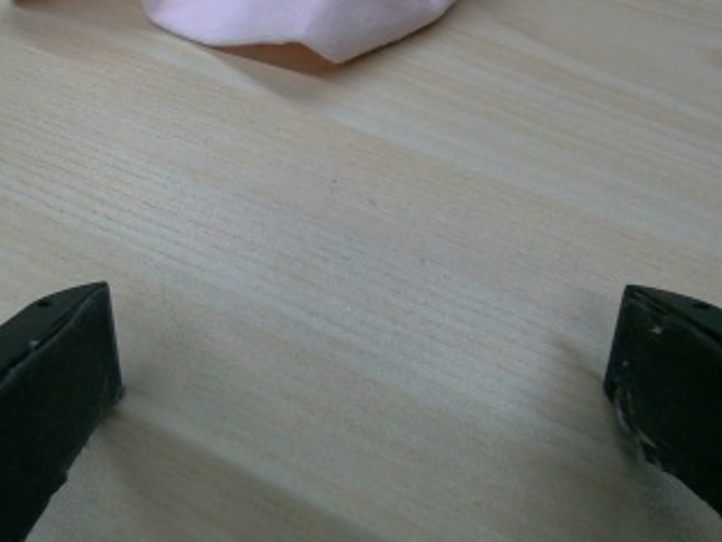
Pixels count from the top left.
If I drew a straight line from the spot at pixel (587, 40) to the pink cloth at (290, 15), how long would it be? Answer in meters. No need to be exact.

0.08 m.

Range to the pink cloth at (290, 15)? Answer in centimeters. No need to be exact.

12 cm.

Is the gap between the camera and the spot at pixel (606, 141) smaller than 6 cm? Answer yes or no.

No.

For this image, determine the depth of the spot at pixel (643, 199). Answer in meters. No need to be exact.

0.12 m.

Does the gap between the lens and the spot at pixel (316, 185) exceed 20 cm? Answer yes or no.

No.

